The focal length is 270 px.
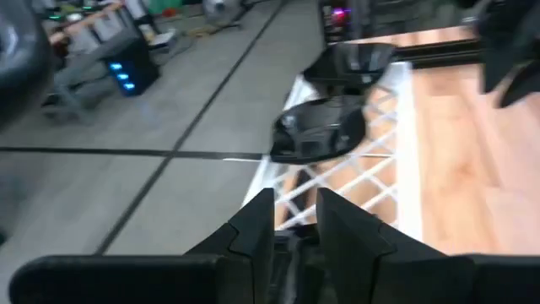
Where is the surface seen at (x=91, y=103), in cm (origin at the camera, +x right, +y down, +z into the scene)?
(-208.4, -59.4, 313.0)

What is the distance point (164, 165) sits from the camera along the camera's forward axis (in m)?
1.969

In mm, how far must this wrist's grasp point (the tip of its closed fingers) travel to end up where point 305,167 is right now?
159

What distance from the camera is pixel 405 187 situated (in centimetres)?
22.0

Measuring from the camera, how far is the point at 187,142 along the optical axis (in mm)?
2113

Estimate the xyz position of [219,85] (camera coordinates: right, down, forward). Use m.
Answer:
(-0.511, -0.679, 2.685)

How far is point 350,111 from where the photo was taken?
0.260m

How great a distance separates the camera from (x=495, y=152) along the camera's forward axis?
1.268 ft

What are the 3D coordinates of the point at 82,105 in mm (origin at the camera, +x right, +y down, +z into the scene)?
(-2055, -530, 2933)

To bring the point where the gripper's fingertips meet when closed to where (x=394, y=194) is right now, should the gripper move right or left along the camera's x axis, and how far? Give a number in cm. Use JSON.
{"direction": "right", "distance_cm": 8.9}

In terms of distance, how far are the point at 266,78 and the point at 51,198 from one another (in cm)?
197.5

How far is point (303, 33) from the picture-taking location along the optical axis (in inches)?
121.51

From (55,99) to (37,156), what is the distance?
0.651m

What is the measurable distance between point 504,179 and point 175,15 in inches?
195.39

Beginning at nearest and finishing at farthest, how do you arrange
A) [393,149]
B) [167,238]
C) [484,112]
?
1. [393,149]
2. [484,112]
3. [167,238]

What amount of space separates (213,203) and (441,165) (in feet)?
4.436

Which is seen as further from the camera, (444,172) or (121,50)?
(121,50)

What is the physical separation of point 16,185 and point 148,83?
1539 mm

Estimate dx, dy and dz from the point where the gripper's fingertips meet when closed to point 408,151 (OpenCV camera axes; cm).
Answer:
(11.3, -2.2, 13.5)

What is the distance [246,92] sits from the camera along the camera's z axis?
245.0 centimetres

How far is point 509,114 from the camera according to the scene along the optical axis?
42.8cm

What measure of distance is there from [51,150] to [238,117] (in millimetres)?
1909

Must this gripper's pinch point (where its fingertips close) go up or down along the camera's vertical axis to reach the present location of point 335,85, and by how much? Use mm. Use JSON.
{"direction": "up", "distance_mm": 95}

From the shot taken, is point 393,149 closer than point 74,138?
Yes

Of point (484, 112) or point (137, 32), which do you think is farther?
point (137, 32)

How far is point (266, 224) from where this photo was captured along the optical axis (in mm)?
76

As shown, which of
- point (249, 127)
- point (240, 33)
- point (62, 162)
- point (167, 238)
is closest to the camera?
point (167, 238)
